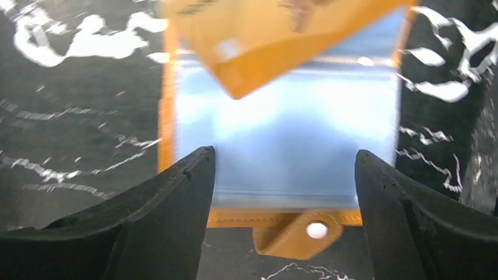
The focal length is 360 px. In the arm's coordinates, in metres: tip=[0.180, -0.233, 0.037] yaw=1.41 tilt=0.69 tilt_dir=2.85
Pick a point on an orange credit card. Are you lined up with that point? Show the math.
Orange credit card: pixel (254, 24)
Where the gripper would land if it went straight down: (280, 150)
Gap right in the image: about -0.011 m
Gap up in the image: about 0.053 m
Image right, in the arm's axes = (cos(yaw), sin(yaw)) = (cos(1.41), sin(1.41)) = (0.160, 0.987)
Image up, in the arm's axes = (-sin(yaw), cos(yaw)) = (-0.987, 0.160)
Move = gap right * image right + gap up * image up = -0.011 * (0.160, 0.987) + 0.053 * (-0.987, 0.160) = (-0.054, -0.002) m
Target = tip + move = (0.180, -0.233) + (-0.054, -0.002) = (0.126, -0.235) m
Distance to move = sqrt((-0.054)^2 + (-0.002)^2) = 0.054 m
Lined up (within 0.02 m)? 0.054 >= 0.02, so no
